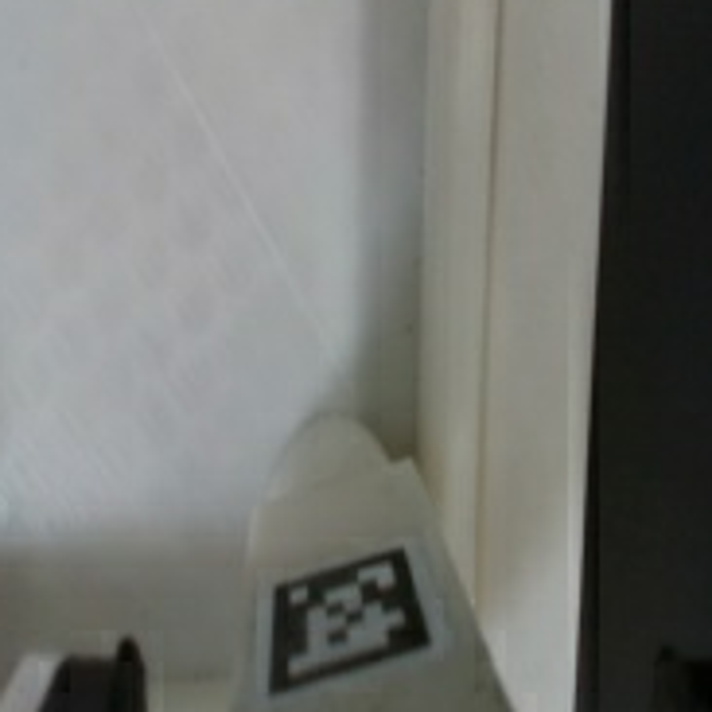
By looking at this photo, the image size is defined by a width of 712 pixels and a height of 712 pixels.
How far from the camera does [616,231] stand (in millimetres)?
146

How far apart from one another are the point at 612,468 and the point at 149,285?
0.369 ft

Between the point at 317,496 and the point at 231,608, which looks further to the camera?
the point at 231,608

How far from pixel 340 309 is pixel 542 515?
1.98 inches

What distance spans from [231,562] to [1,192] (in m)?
0.07

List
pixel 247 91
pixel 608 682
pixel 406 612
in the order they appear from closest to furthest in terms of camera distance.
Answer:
1. pixel 406 612
2. pixel 247 91
3. pixel 608 682

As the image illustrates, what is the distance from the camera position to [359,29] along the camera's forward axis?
0.13 metres

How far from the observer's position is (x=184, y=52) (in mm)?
131

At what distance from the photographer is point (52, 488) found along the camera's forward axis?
136mm

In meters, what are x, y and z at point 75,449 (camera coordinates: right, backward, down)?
(-0.062, -0.136, 0.012)

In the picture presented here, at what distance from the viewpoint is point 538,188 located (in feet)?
0.38

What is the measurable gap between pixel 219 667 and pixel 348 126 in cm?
7.7

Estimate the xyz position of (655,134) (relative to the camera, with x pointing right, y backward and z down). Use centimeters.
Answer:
(7.0, -14.5, -2.9)

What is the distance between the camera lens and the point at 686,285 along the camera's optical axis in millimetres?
149

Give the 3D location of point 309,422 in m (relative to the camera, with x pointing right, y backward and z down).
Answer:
(-0.011, -0.141, 0.009)

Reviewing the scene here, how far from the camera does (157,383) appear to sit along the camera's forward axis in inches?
5.38

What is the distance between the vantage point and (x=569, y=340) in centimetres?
11.8

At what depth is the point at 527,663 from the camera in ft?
0.41

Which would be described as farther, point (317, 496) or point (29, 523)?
point (29, 523)

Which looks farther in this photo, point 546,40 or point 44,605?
point 44,605

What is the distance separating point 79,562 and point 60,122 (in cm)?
5.4

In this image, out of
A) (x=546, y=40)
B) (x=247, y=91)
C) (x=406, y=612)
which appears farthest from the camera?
(x=247, y=91)

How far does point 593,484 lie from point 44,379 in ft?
0.42
